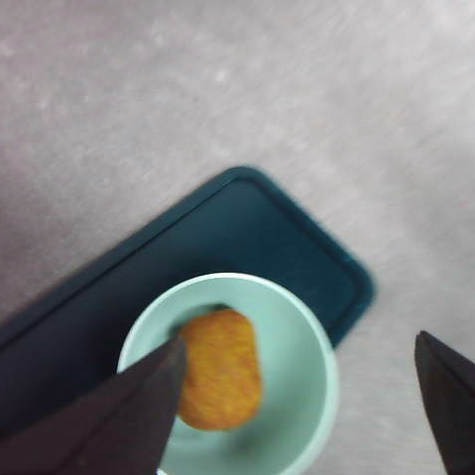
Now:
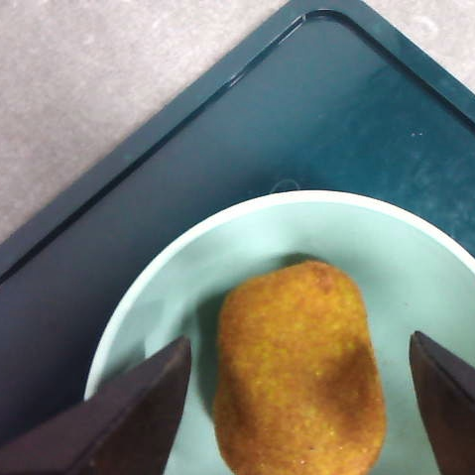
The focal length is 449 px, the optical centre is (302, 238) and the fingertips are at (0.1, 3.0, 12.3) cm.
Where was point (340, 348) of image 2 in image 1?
[241, 349]
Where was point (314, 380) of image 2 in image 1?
[227, 363]
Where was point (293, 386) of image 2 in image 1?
[216, 366]
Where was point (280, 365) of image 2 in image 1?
[210, 355]
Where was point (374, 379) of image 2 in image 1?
[257, 365]
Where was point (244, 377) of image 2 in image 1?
[191, 360]
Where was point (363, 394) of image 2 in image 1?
[251, 372]
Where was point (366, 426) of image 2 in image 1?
[251, 387]
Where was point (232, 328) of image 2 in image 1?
[188, 337]
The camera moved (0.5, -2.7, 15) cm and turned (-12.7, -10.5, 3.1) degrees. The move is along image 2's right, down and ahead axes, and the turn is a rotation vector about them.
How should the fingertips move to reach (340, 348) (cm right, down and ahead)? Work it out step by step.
Same point in image 1: (241, 349)
Lens distortion: small
Without the rotation = (241, 349) rotated by (12.7, 10.5, -3.1) degrees = (328, 247)
Shift in y = 247 - 348 = -101 px
Pixels from centre = 247 - 238 = 9 px
Depth = (focal length * move down - pixels from centre * move ahead) / shift = (449 * (-2.7) - 9 * 15) / (-101) = (-1212.3 - 135) / (-101) = -1347.3 / (-101) = 13.3 cm
Right of the camera = (x - centre x) * depth / focal length = (340 - 302) * 13.3 / 449 = 1.1 cm
Down from the camera = (y - centre y) * depth / focal length = (348 - 238) * 13.3 / 449 = 3.3 cm
Offset = (right, down, depth) - fingertips = (1.1, 3.3, 13.3) - (0.1, 3.0, 12.3) = (1.0, 0.3, 1.0) cm
If I closed now, would that point be between the fingertips? maybe
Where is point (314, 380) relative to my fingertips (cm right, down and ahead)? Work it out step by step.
Same point in image 1: (227, 363)
Lens distortion: small
Without the rotation = (227, 363) rotated by (12.7, 10.5, -3.1) degrees = (315, 261)
Shift in y = 261 - 380 = -119 px
Pixels from centre = 261 - 238 = 23 px
Depth = (focal length * move down - pixels from centre * move ahead) / shift = (449 * (-2.7) - 23 * 15) / (-119) = (-1212.3 - 345) / (-119) = -1557.3 / (-119) = 13.1 cm
Right of the camera = (x - centre x) * depth / focal length = (314 - 302) * 13.1 / 449 = 0.4 cm
Down from the camera = (y - centre y) * depth / focal length = (380 - 238) * 13.1 / 449 = 4.1 cm
Offset = (right, down, depth) - fingertips = (0.4, 4.1, 13.1) - (0.1, 3.0, 12.3) = (0.3, 1.1, 0.8) cm
If I closed now, would that point be between the fingertips? maybe
